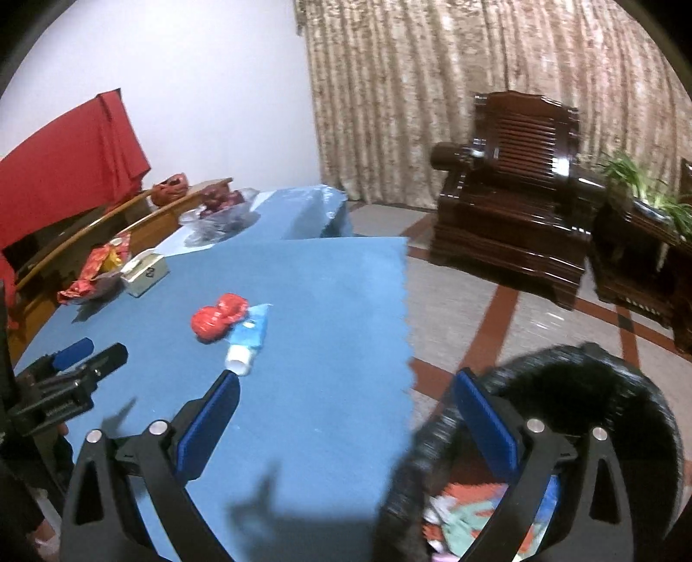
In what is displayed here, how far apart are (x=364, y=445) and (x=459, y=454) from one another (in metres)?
0.091

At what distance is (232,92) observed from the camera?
1473 mm

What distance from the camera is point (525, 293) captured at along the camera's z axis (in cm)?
105.8

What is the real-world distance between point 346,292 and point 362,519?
30.6 centimetres

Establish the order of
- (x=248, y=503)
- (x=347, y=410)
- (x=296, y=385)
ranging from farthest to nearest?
(x=296, y=385) > (x=347, y=410) > (x=248, y=503)

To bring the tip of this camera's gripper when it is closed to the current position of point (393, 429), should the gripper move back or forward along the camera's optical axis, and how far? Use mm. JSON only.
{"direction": "forward", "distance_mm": 90}

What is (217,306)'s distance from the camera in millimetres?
349

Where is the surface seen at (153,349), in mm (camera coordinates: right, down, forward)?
(-315, 89, 346)

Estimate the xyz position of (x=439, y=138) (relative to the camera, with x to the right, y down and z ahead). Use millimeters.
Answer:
(715, -1192, 1688)

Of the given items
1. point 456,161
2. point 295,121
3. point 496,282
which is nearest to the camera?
point 456,161

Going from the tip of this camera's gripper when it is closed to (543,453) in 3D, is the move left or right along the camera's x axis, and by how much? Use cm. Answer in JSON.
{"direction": "right", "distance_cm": 5.3}

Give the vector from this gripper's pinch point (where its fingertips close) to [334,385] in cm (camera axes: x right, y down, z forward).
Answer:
(-1.3, 5.9, 14.0)

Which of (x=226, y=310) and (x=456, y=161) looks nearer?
(x=226, y=310)

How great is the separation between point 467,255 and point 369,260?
939 mm

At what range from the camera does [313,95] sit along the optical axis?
204.8 centimetres

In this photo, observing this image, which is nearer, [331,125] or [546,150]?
[546,150]

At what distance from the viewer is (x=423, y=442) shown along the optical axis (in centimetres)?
17.8

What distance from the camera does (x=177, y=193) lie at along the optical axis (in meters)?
1.207

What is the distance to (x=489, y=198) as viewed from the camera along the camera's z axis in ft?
3.787

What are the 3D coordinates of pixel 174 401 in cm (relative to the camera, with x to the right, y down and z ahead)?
(-21.5, 13.3, 26.2)

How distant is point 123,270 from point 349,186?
2.245 metres

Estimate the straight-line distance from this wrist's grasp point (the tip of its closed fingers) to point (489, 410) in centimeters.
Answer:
7.2

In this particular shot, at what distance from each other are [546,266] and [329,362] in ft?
3.667

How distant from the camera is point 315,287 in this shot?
1.377 feet

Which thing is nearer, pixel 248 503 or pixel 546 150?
pixel 248 503

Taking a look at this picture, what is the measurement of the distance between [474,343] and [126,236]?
4.089ft

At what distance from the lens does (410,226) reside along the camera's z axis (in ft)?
5.911
